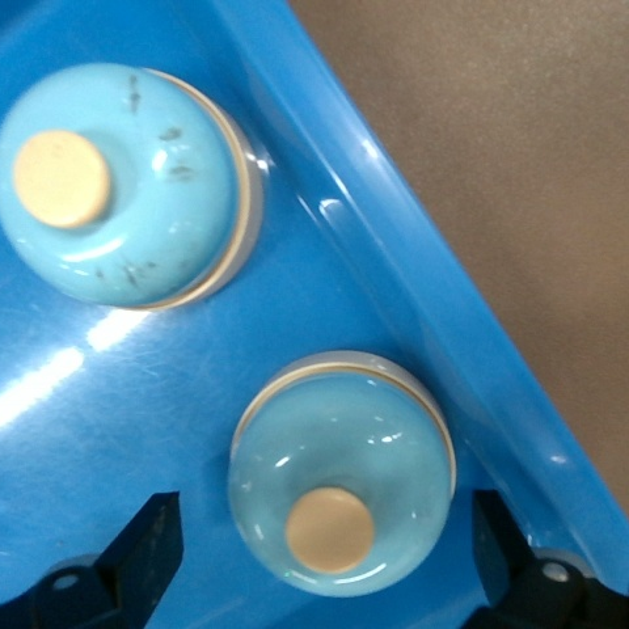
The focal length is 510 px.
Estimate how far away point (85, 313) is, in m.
0.15
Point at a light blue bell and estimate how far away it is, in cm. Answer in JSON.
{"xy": [341, 473], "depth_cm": 11.0}
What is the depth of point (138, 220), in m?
0.11
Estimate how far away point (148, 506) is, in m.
0.14
